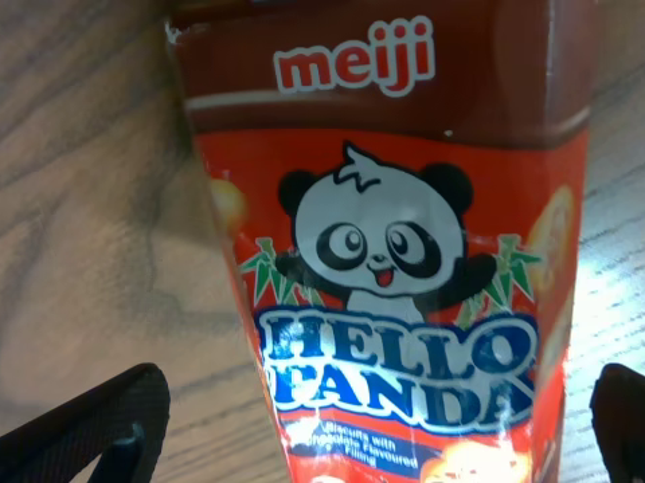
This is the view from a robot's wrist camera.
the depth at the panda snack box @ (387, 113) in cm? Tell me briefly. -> Roughly 6.4 cm.
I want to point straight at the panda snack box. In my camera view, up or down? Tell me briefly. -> Up, in the camera frame.
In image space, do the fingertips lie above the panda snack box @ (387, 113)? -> No.
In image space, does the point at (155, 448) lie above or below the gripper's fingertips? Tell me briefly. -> In the picture, the point at (155, 448) is below the gripper's fingertips.
